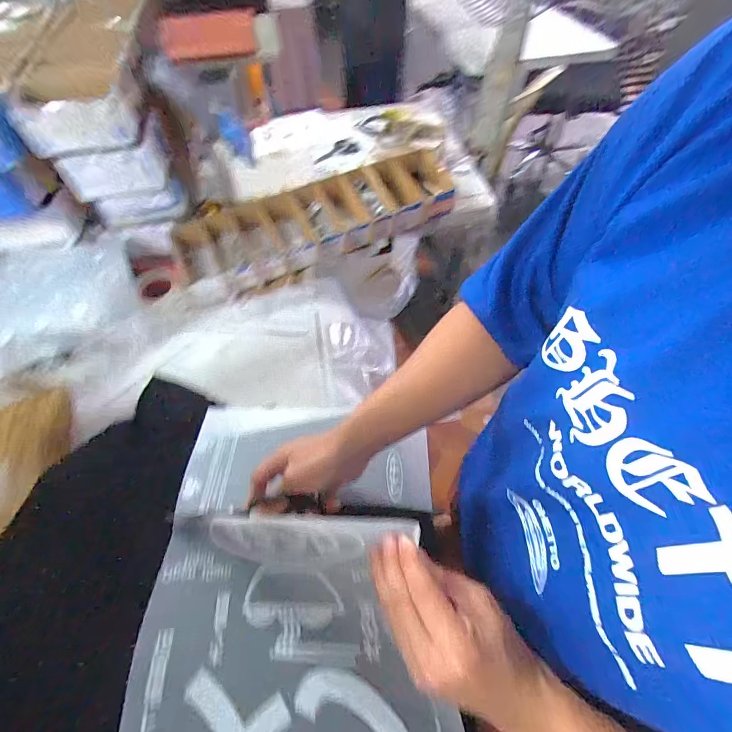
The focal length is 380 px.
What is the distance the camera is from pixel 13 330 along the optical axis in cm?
63.4

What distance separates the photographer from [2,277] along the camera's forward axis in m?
0.705

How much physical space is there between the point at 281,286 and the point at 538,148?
2.292 metres

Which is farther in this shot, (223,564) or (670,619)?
(223,564)

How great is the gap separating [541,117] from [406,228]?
1.785 meters

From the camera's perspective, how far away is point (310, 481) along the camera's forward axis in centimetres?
38.2

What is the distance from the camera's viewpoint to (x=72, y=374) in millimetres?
654

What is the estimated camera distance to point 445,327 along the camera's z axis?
384mm

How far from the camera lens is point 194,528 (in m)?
0.427

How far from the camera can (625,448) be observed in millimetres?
201

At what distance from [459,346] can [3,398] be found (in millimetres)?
786

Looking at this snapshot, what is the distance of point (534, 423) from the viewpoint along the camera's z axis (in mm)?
287

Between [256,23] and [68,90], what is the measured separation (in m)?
1.003

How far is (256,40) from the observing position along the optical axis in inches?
57.58

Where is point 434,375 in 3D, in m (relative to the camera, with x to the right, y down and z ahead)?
(0.071, 0.010, 0.392)

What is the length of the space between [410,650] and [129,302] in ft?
2.362

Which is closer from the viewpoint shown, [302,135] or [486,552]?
[486,552]

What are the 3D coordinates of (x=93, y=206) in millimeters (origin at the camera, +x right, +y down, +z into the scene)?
(-534, -312, 735)

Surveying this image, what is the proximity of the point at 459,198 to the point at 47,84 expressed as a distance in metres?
0.874

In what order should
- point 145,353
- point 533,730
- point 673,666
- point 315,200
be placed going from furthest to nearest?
point 315,200 > point 145,353 > point 533,730 > point 673,666

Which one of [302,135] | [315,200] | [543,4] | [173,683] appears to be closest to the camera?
[173,683]

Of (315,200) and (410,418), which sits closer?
(410,418)

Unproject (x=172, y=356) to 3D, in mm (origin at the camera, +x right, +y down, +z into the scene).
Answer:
(-372, -18, 722)
